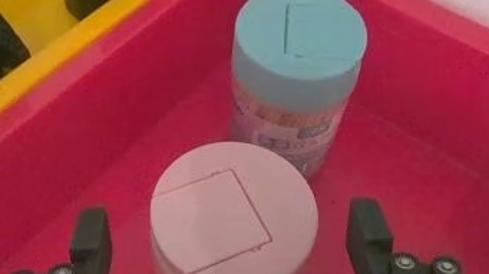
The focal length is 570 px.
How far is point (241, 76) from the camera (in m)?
0.208
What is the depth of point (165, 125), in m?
0.279
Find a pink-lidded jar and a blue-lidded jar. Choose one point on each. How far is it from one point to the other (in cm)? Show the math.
Pink-lidded jar: at (225, 273), depth ≈ 15.2 cm
Blue-lidded jar: at (300, 45), depth ≈ 20.1 cm
Offset in the image plane ≈ 7.3 cm
Depth offset = 20.1 - 15.2 = 4.9 cm
Distance = √(offset in the image plane² + depth offset²) = √(7.3² + 4.9²) = 8.8 cm
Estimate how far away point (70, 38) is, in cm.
22.2
